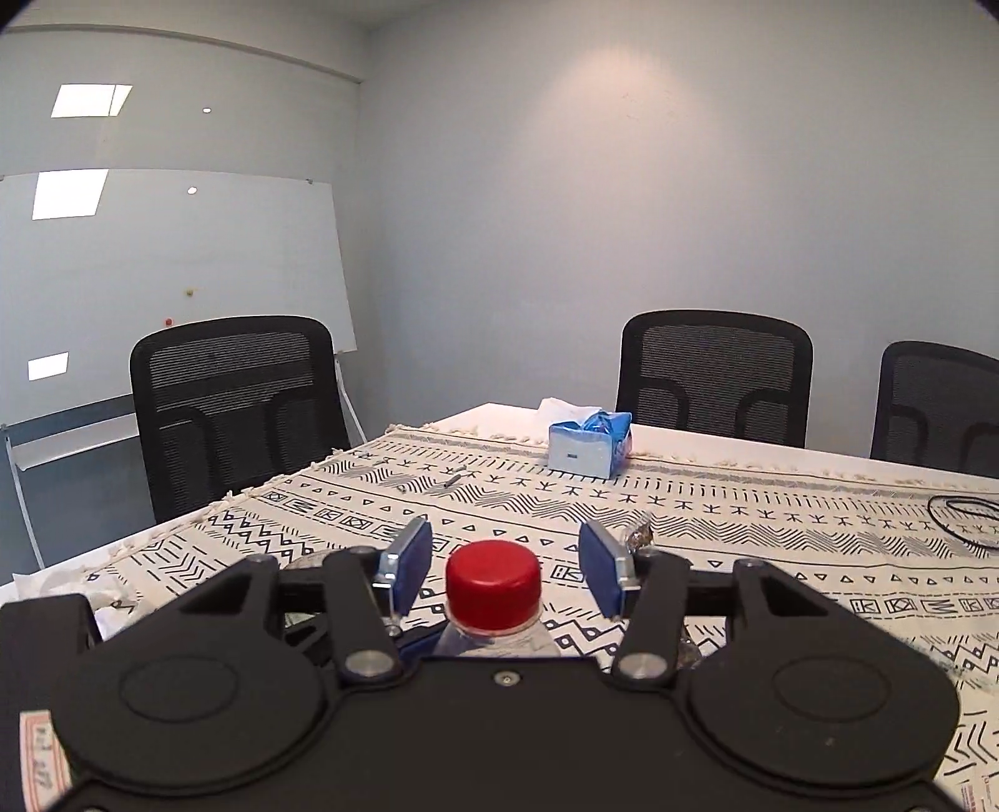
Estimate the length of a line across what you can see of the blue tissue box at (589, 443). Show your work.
Real span ≈ 8.9 cm
Edges: (588, 476), (591, 417)
Span in the image = √((591 − 588)² + (476 − 417)²) = 59 px
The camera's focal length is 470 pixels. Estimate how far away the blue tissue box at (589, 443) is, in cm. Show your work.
Distance = focal length × real span / span in the image = 470 × 8.9 / 59 = 70.9 cm
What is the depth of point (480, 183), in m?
1.917
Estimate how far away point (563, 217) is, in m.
1.758
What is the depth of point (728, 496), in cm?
60.1
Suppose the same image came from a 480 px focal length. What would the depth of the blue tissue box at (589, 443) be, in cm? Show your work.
Distance = focal length × real span / span in the image = 480 × 8.9 / 59 = 72.4 cm
